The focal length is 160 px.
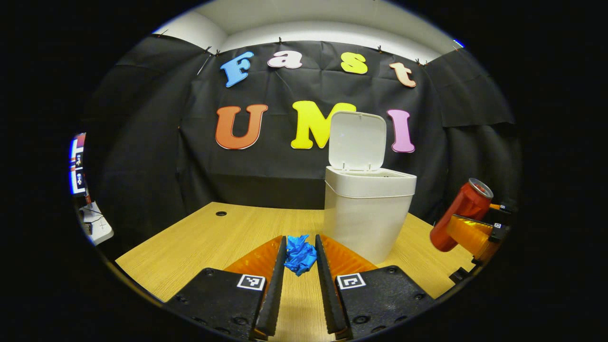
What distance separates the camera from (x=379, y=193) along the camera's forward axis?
0.802 feet

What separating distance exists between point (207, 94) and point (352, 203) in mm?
936

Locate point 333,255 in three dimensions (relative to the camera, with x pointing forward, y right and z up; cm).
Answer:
(10.3, 2.5, -7.3)

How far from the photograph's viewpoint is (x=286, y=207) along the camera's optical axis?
75.6 centimetres

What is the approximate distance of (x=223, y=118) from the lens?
2.217 feet

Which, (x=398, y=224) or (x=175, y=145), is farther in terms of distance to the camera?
(x=175, y=145)

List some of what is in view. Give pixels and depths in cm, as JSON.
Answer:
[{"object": "garbage bin", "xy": [368, 215], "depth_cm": 25.4}, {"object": "blue crumpled paper", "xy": [299, 255], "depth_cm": 11.6}, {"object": "lid", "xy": [357, 141], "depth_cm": 41.2}, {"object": "counter", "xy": [204, 237], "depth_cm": 38.0}]

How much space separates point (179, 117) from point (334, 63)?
0.981 m

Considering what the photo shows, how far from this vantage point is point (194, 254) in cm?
28.0

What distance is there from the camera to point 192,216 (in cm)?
50.8

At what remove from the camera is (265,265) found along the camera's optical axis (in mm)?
87

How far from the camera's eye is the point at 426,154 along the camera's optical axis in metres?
0.693

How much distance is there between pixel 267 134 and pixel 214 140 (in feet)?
0.942

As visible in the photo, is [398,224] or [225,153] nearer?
[398,224]

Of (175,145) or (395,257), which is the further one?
(175,145)

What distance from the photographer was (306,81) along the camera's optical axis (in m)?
0.687

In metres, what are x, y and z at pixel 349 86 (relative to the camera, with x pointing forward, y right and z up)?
(0.709, 0.274, 0.581)

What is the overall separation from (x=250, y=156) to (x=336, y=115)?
19.15 inches
